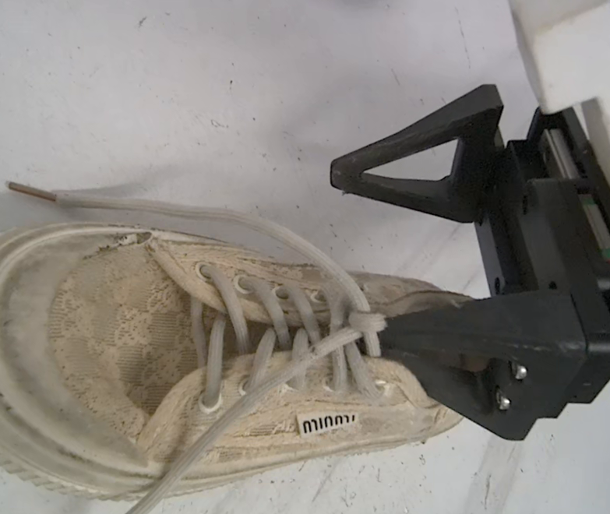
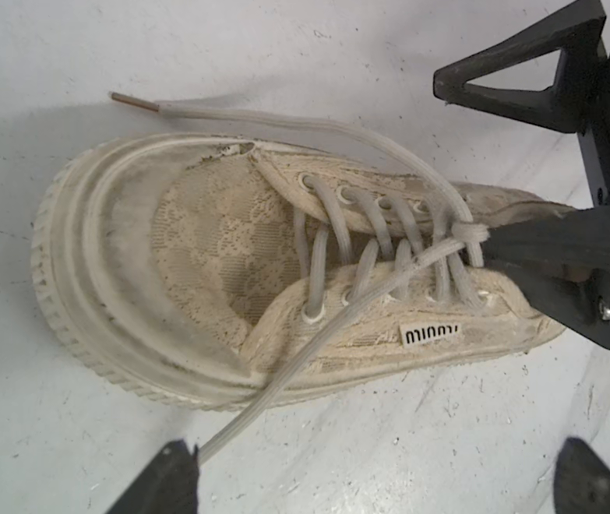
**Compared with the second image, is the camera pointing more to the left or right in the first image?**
right

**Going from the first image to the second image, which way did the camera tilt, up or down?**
down

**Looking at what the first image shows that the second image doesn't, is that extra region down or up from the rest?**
up

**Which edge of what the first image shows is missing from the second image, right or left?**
right

